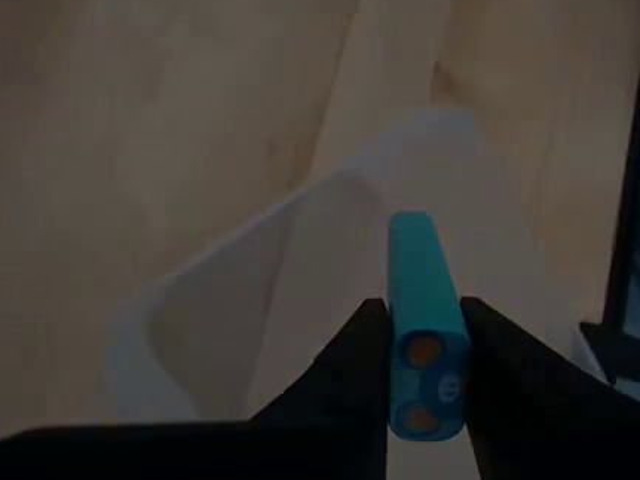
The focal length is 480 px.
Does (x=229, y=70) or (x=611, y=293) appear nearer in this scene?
(x=229, y=70)

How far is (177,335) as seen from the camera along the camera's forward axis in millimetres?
178

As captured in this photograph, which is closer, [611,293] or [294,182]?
[294,182]

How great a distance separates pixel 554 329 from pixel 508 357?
202 mm

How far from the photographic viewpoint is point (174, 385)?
0.18 m

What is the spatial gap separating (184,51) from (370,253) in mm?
106

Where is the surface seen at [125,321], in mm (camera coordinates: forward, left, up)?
(171, 65, -28)

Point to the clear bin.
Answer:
(245,300)

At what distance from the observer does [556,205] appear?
0.25 metres

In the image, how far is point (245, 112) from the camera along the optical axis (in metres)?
0.19

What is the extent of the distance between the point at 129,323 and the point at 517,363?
0.14 metres

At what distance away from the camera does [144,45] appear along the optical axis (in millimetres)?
176

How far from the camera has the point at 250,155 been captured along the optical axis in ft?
0.62

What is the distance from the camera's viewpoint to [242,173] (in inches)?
7.38

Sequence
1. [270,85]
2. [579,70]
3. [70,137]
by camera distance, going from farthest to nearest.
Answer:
[579,70]
[270,85]
[70,137]

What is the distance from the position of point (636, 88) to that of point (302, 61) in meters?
0.22

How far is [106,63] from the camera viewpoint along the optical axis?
0.563ft

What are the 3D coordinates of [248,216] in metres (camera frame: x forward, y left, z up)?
(0.188, 0.026, 0.009)
